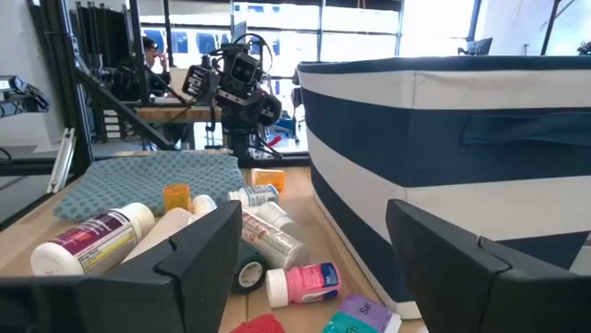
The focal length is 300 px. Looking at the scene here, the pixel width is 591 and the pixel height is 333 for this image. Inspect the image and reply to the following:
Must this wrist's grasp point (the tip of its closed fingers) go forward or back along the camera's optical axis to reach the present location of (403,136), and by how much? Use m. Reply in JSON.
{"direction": "forward", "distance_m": 0.127}

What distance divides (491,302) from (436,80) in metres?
0.189

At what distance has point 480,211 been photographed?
0.271 meters

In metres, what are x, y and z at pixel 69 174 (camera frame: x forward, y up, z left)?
(0.664, -0.021, 0.501)

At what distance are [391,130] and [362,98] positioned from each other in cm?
4.8

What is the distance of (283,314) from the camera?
31.0cm

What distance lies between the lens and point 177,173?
61.3cm

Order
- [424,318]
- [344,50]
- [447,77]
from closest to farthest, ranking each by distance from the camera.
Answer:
[424,318]
[447,77]
[344,50]

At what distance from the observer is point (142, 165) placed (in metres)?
0.625

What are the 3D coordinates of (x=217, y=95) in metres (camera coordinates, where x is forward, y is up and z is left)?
(0.578, 0.133, 0.148)

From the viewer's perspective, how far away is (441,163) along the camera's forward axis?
9.63 inches

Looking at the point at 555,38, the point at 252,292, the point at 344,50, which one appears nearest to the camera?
the point at 252,292

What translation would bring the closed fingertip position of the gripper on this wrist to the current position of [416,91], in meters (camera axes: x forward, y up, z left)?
(0.110, 0.072, -0.078)

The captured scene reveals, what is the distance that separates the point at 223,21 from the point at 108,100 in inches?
149.03

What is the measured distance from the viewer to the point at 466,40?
4.135 m

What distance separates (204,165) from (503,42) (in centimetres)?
436.0

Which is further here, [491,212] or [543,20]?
[543,20]

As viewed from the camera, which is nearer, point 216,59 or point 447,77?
point 447,77

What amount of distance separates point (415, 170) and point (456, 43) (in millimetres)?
4772

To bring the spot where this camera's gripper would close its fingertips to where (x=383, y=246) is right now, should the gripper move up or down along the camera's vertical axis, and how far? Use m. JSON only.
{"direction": "down", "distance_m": 0.063}

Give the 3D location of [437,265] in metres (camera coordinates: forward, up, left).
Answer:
(0.081, -0.027, -0.039)

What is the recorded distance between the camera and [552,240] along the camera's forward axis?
0.302 metres

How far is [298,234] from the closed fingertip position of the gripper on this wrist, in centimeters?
36.1

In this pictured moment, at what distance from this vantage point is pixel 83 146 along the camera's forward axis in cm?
68.0

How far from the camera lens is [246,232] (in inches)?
15.74

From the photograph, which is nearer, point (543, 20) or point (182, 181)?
point (182, 181)
